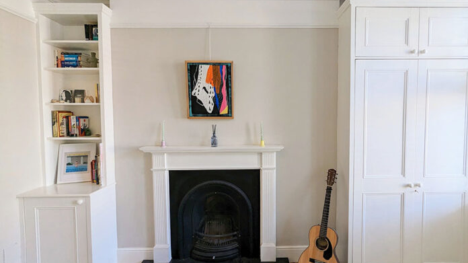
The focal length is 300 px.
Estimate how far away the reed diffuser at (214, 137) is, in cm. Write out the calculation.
Edges: (214, 124), (214, 147)
True size ≈ 21.5 cm
Apparent size = 147 − 124 = 23 px
Distance from the camera = focal length × true size ÷ apparent size = 300 × 21.5 ÷ 23 = 280.4 cm
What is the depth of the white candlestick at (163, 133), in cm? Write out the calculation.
Edges: (163, 121), (163, 146)
True size ≈ 24.4 cm
Apparent size = 146 − 121 = 25 px
Distance from the camera = focal length × true size ÷ apparent size = 300 × 24.4 ÷ 25 = 292.8 cm
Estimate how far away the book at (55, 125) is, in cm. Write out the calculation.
Edges: (54, 110), (55, 137)
True size ≈ 24.8 cm
Apparent size = √((55 − 54)² + (137 − 110)²) = 27 px
Distance from the camera = focal length × true size ÷ apparent size = 300 × 24.8 ÷ 27 = 275.6 cm
